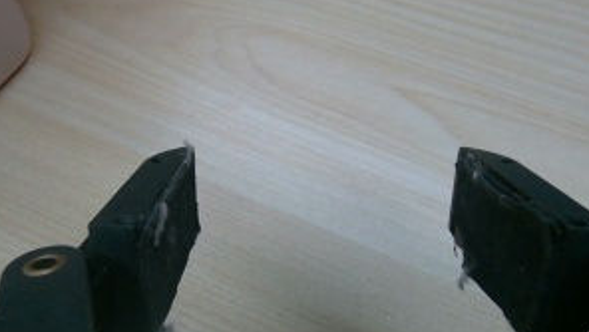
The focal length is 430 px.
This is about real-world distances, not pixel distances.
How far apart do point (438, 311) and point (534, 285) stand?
0.247ft

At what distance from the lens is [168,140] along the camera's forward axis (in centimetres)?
16.6

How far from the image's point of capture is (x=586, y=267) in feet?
0.221

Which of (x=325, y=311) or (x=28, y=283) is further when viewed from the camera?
(x=325, y=311)

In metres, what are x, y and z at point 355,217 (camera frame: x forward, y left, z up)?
(0.155, -0.021, -0.018)

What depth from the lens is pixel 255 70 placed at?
18.3cm

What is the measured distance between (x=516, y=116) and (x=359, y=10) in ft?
0.275

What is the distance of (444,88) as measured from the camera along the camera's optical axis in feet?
0.599

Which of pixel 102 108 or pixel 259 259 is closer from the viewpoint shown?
pixel 259 259

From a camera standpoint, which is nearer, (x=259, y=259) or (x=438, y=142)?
(x=259, y=259)

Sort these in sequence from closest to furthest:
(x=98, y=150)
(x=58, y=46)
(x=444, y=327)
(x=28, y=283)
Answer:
(x=28, y=283), (x=444, y=327), (x=98, y=150), (x=58, y=46)

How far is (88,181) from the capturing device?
15.7cm

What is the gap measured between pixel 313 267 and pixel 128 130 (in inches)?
3.48

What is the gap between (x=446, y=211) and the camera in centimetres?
15.7

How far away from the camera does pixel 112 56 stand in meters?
0.184

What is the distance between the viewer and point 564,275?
0.068 m

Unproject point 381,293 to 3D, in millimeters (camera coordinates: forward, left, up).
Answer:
(143, -28, -41)

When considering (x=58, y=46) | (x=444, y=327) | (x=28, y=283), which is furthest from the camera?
(x=58, y=46)

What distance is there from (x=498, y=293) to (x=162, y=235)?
6.2 cm

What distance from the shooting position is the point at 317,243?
150 millimetres

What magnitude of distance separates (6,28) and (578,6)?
0.838 ft

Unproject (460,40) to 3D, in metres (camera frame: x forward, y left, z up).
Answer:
(0.196, -0.076, 0.057)

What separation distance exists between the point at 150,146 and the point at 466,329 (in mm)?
127
